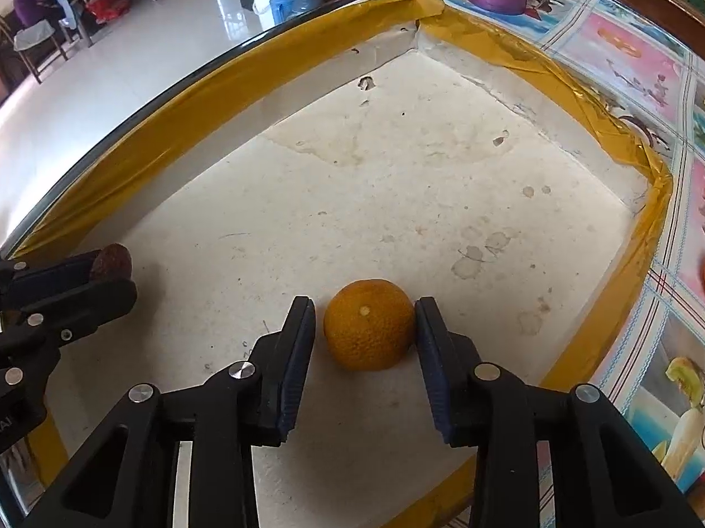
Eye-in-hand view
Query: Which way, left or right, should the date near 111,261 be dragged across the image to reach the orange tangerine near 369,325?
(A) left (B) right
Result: B
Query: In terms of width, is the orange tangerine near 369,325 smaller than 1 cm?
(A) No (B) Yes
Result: A
